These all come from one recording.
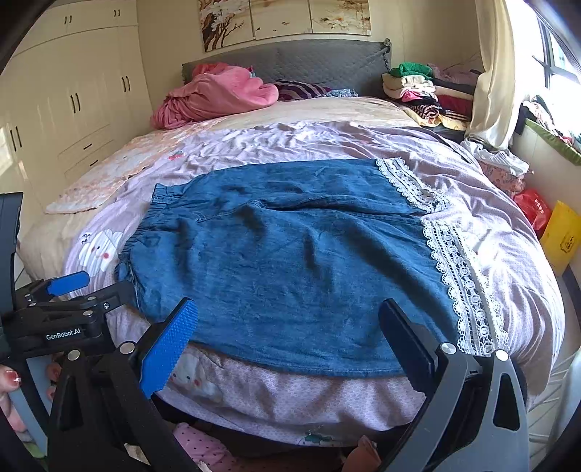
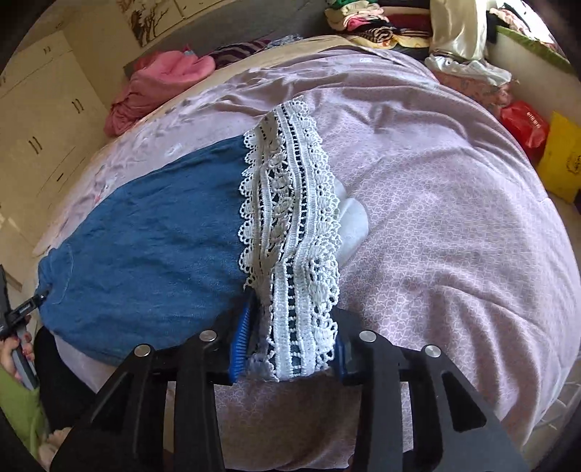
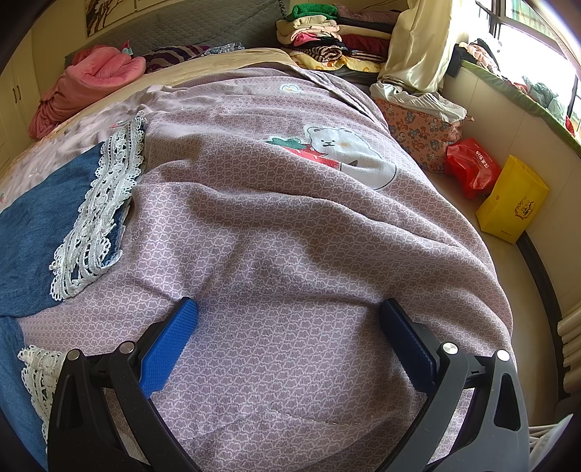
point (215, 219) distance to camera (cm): 10.3
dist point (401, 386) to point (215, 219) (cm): 11.2
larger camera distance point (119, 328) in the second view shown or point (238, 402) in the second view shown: point (119, 328) in the second view shown
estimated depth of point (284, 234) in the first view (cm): 25.9
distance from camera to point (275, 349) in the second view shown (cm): 7.9
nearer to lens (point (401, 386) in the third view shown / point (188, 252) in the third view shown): point (401, 386) in the third view shown
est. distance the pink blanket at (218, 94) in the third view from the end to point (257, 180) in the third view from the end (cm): 114.1
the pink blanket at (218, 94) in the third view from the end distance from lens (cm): 113.0
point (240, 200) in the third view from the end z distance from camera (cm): 34.1
